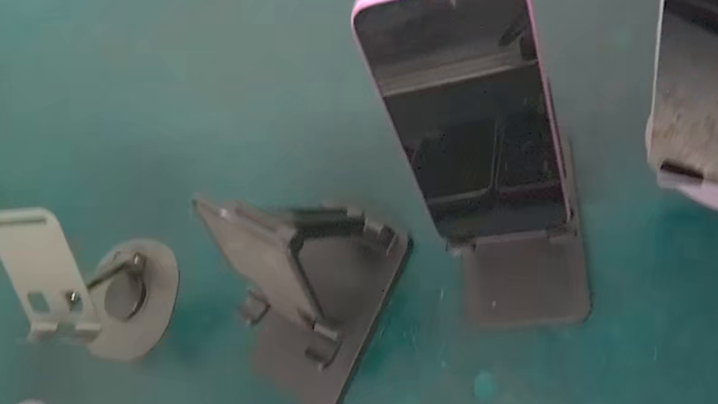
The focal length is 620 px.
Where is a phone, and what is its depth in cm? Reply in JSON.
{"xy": [445, 29], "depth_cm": 24.5}
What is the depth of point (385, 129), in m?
0.430
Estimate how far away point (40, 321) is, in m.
0.402
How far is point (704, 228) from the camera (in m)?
0.336
